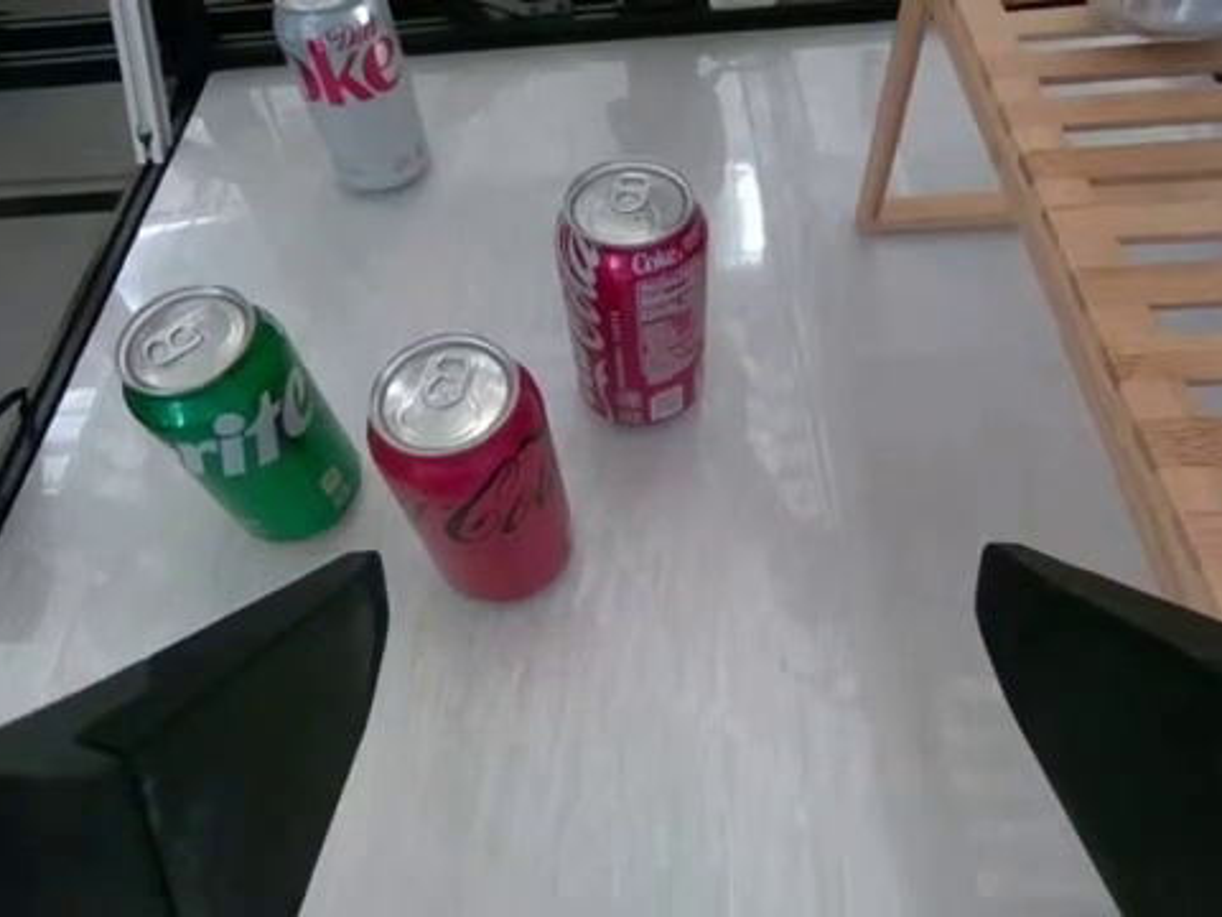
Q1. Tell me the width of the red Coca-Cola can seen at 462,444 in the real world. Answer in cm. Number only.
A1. 6

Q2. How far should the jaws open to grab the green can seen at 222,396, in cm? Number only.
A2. 6

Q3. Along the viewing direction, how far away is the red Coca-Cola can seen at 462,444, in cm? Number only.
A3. 28

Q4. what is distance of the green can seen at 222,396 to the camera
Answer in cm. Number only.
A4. 31

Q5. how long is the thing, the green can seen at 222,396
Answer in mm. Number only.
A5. 125

